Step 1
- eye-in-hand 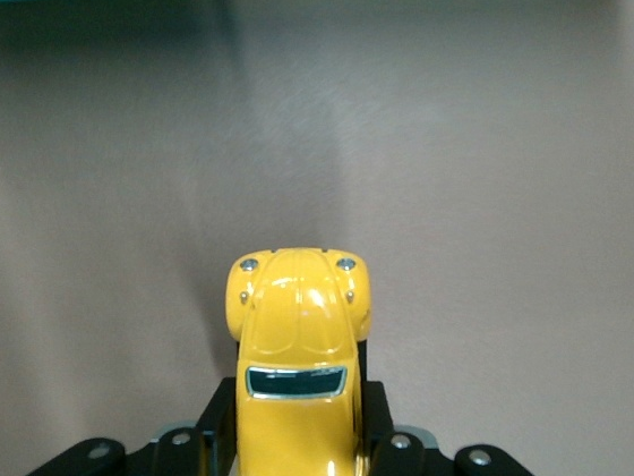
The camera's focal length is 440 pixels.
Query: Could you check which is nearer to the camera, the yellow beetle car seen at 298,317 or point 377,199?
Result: The yellow beetle car seen at 298,317.
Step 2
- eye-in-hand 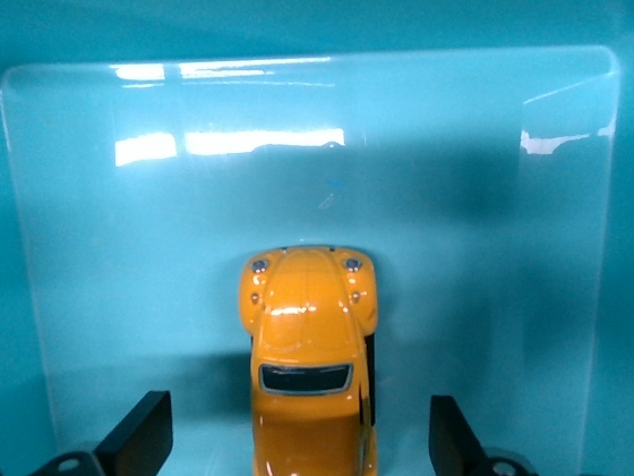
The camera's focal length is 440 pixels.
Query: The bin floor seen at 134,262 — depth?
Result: 170 millimeters.
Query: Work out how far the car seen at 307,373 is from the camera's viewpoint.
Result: 140 millimeters.
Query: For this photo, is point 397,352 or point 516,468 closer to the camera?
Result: Point 516,468.
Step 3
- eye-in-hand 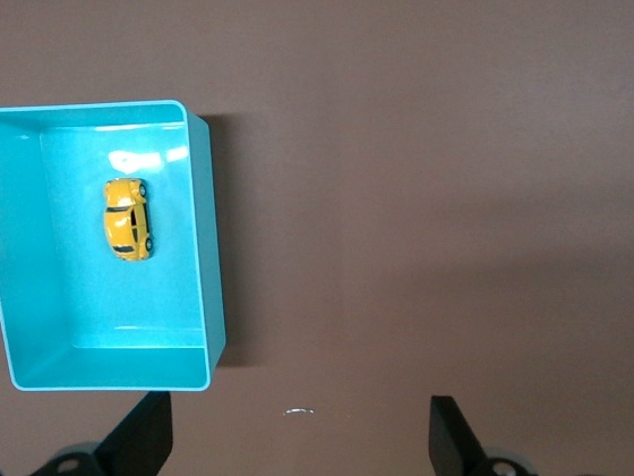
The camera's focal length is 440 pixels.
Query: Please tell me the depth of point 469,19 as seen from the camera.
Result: 512 millimeters.
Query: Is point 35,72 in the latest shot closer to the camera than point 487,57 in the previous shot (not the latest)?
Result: No.
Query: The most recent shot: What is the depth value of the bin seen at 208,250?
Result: 533 millimeters.
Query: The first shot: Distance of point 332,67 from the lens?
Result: 191 millimeters.
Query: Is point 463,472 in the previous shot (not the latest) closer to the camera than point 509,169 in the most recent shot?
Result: Yes.
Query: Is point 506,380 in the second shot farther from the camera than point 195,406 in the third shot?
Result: No.
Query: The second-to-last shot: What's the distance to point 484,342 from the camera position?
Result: 169 millimeters.
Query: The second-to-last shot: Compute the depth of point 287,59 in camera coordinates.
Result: 155 millimeters.
